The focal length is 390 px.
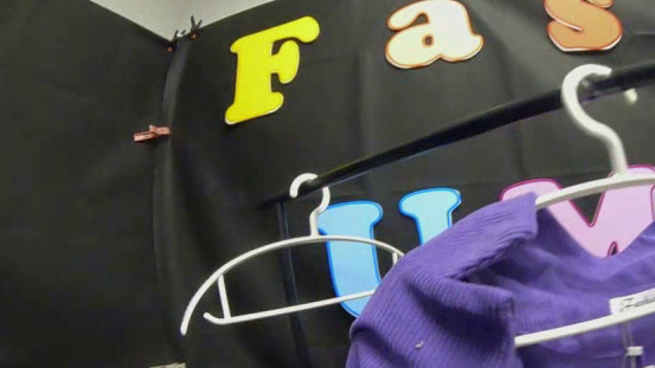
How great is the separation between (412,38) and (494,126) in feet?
2.29

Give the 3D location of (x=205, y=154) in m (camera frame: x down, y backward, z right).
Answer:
(-0.095, -1.019, -0.345)

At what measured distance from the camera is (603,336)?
0.18 meters

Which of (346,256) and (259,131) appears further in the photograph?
(259,131)

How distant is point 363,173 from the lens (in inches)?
16.43

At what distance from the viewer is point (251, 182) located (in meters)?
0.95

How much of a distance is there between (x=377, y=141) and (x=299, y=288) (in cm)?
42.0

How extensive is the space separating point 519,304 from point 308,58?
91.1 centimetres

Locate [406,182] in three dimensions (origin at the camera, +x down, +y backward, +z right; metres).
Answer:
(-0.003, -0.802, 0.170)

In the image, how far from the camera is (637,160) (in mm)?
600

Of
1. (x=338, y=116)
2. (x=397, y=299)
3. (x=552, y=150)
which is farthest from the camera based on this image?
(x=338, y=116)

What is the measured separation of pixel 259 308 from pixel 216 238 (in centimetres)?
23.1

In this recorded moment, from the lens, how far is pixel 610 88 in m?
0.19

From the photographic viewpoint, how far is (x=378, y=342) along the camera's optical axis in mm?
187

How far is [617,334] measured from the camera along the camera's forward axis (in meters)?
0.18

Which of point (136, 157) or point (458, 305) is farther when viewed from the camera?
point (136, 157)

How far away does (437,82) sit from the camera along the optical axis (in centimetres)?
82.6
